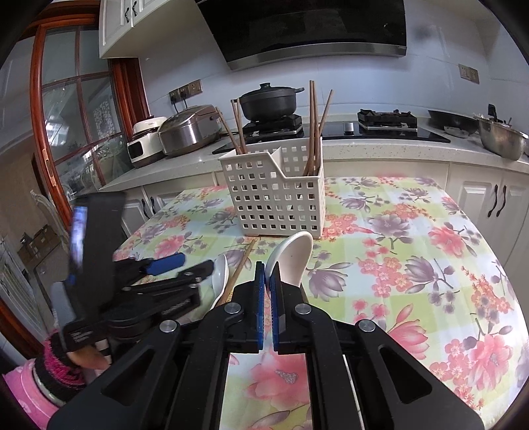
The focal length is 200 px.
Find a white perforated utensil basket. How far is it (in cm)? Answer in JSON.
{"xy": [274, 200], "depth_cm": 30.9}
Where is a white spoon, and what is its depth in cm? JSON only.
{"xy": [221, 272], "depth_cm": 29.4}
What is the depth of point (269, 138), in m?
0.70
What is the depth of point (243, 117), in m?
1.08
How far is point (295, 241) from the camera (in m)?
0.14
